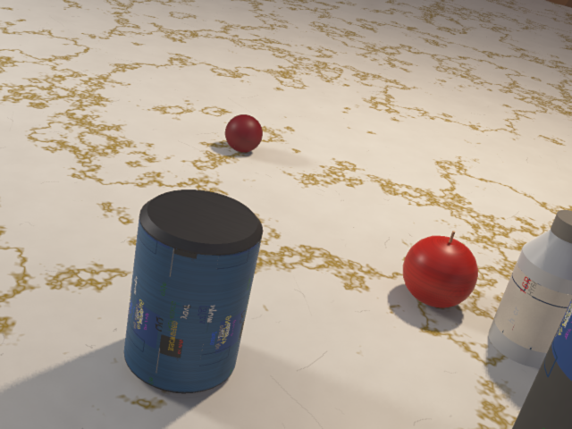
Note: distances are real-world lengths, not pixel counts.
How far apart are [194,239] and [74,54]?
2.272 feet

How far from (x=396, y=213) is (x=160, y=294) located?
1.261 ft

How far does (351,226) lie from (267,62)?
0.545m

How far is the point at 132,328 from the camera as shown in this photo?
0.430 metres

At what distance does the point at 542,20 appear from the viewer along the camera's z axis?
2221 millimetres

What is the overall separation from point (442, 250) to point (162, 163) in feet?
1.042

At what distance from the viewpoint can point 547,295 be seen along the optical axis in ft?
1.673

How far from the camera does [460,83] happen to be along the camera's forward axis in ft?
4.209

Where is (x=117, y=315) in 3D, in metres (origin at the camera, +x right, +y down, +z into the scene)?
(-0.119, 0.071, 0.495)

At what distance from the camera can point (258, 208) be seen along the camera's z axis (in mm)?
682

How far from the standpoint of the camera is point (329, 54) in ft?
4.199

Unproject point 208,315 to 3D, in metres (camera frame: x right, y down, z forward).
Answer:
(-0.045, 0.059, 0.409)

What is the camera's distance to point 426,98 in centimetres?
114.8

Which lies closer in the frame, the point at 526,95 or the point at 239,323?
the point at 239,323

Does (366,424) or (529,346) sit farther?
(529,346)

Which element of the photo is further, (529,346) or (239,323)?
(529,346)

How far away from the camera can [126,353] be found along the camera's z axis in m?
0.445

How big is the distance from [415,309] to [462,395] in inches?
3.95

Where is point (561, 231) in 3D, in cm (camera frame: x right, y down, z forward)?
(19.9, 1.2, 50.5)

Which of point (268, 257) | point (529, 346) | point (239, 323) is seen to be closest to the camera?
point (239, 323)

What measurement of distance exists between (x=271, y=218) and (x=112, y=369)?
262mm

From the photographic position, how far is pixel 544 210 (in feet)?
2.696

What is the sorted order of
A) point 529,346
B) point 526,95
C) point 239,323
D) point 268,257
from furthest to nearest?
point 526,95 > point 268,257 > point 529,346 > point 239,323
